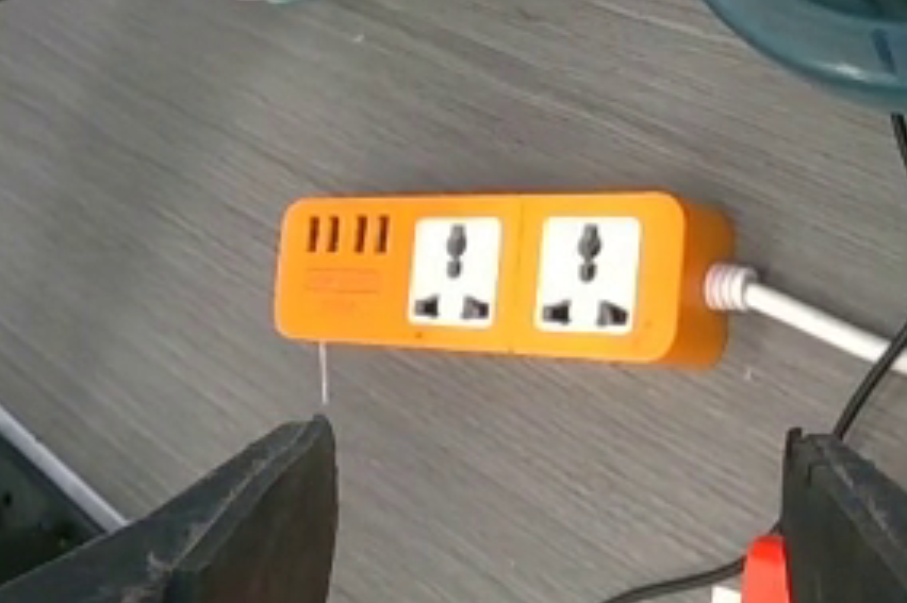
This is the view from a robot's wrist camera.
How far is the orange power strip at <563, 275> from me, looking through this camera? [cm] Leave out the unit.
37.0
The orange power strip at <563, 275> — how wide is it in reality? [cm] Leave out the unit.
4.8
